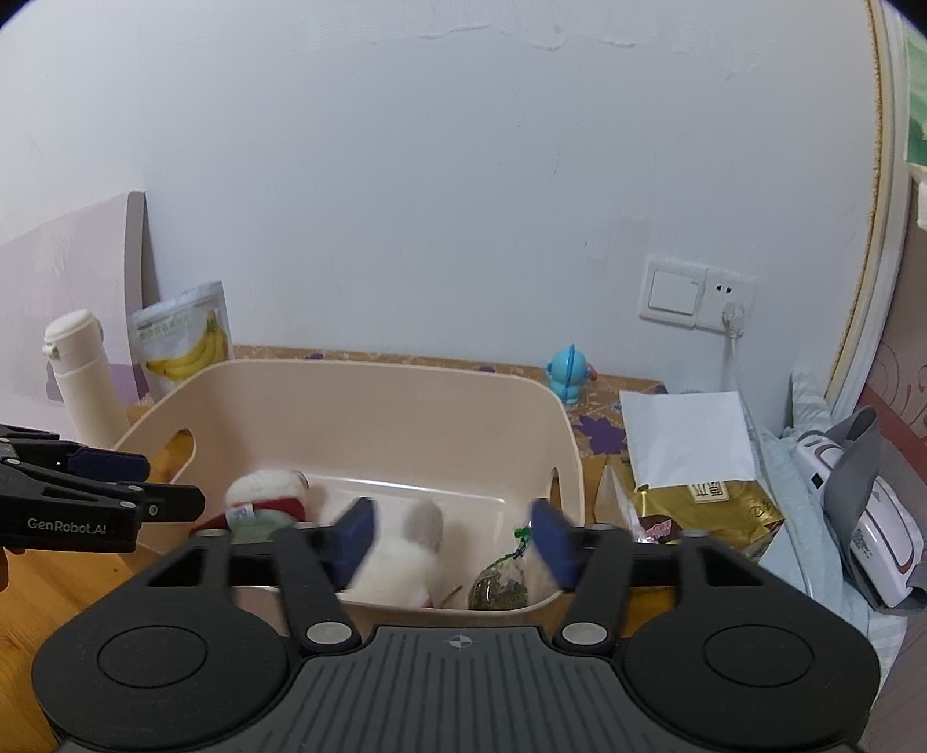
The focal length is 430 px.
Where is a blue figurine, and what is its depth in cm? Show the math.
Pixel: (571, 377)
Edge pixels: (553, 357), (583, 390)
Size in pixels = √((583 − 553)² + (390 − 357)²) = 45 px
Actual size ≈ 5.4 cm
Distance from the camera = focal length × actual size / size in pixels = 430 × 5.4 / 45 = 51.6 cm
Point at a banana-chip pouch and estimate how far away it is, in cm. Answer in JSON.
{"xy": [186, 342], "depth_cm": 41.4}
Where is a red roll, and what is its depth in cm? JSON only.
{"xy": [267, 499], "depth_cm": 30.4}
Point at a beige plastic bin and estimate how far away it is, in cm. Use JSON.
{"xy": [371, 394], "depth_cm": 33.9}
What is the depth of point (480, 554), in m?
0.321
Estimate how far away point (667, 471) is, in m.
0.298
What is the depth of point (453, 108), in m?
0.436
